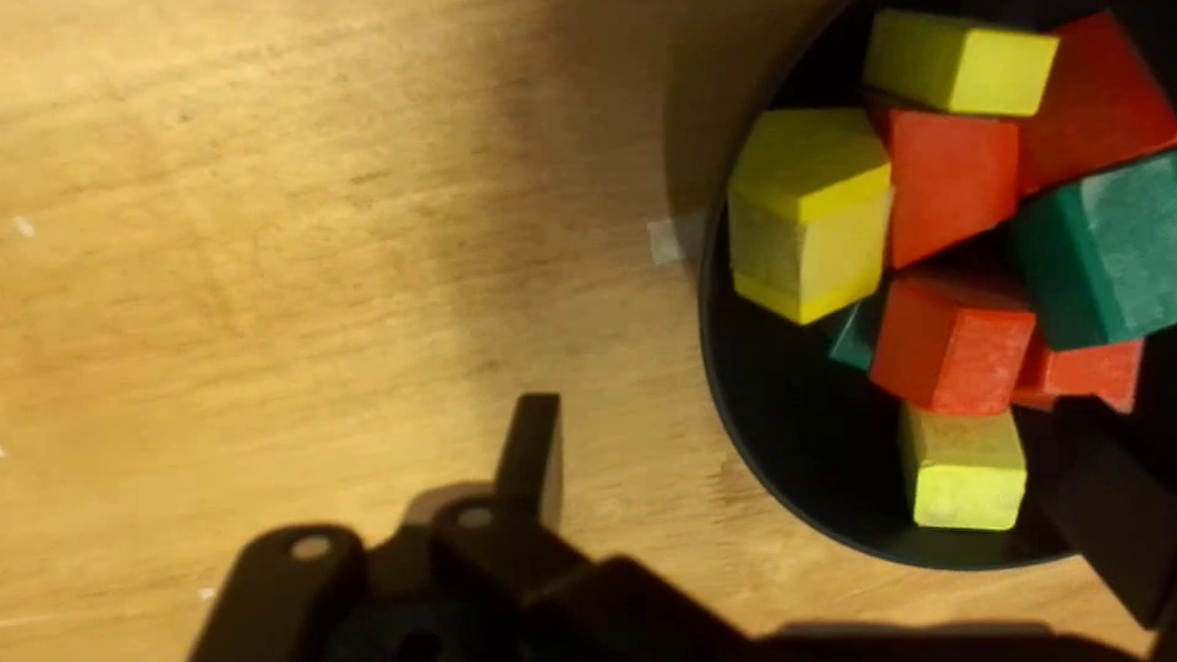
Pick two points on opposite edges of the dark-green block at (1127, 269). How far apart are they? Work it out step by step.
Actual span: about 4.1 cm
Endpoints: (1095, 174), (1149, 334)
Span in the image = sqrt((1149 - 1095)^2 + (334 - 174)^2) = 169 px
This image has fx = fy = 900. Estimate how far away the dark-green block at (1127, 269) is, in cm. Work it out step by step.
Depth = focal length * actual span / span in the image = 900 * 4.1 / 169 = 21.8 cm
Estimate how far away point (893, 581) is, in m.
0.334
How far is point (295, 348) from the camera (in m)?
0.267
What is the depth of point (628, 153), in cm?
25.2
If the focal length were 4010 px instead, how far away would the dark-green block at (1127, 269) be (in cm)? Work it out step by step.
Depth = focal length * actual span / span in the image = 4010 * 4.1 / 169 = 97.3 cm
